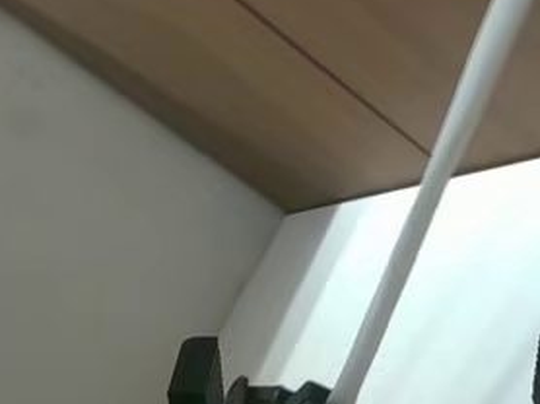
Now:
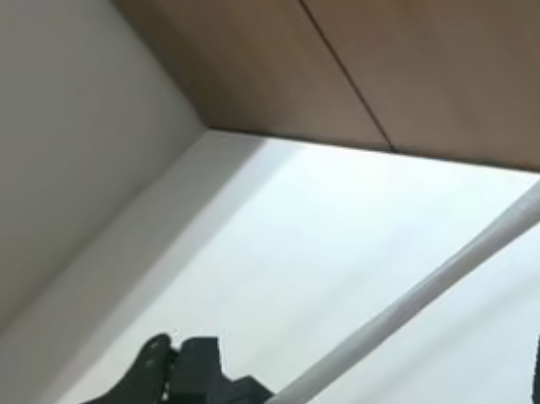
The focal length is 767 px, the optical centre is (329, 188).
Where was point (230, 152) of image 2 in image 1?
[310, 227]
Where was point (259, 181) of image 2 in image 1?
[341, 245]
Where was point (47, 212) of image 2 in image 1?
[163, 334]
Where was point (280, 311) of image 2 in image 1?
[388, 355]
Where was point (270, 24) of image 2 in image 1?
[301, 96]
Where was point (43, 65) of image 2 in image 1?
[122, 202]
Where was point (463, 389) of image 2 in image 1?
out of view
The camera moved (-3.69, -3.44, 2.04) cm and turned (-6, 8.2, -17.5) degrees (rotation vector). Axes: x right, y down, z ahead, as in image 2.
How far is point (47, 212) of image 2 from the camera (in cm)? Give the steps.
Match in image 1: (163, 334)
Lens distortion: small
With the camera's turn undone = (163, 334) rotated by (6, -8.2, 17.5) degrees = (22, 183)
Disparity in y = 183 - 212 = -29 px
Pixels from centre = 183 - 188 = -5 px
Depth = (focal length * move down - pixels from centre * move ahead) / disparity = (767 * (-3.44) - (-5) * 2.04) / (-29) = (-2638.48 - (-10.2)) / (-29) = -2628.28 / (-29) = 90.6 cm
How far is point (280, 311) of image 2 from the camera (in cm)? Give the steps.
Match in image 1: (388, 355)
Lens distortion: small
With the camera's turn undone = (388, 355) rotated by (6, -8.2, 17.5) degrees = (239, 267)
Disparity in y = 267 - 311 = -44 px
Pixels from centre = 267 - 188 = 79 px
Depth = (focal length * move down - pixels from centre * move ahead) / disparity = (767 * (-3.44) - 79 * 2.04) / (-44) = (-2638.48 - 161.16) / (-44) = -2799.64 / (-44) = 63.6 cm
